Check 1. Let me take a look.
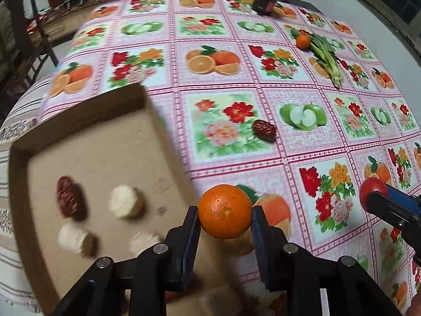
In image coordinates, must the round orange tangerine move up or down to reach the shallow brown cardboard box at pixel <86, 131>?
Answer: up
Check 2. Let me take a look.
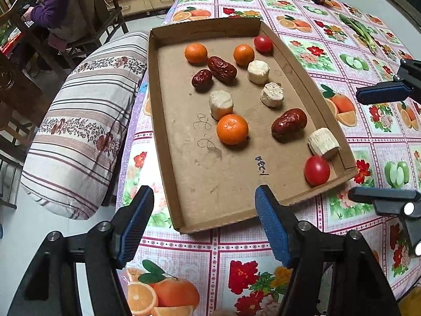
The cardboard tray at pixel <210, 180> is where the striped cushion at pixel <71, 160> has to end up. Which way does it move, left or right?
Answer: right
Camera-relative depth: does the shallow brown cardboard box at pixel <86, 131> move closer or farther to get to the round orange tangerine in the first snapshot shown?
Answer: closer
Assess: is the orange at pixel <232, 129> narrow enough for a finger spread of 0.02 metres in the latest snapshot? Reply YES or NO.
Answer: NO
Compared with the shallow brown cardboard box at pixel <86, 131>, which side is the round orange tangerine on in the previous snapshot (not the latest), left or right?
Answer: right
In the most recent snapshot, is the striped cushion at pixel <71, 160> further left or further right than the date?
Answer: left
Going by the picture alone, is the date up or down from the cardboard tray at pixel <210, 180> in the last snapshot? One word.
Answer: up
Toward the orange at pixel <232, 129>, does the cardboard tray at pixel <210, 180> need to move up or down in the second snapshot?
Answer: up
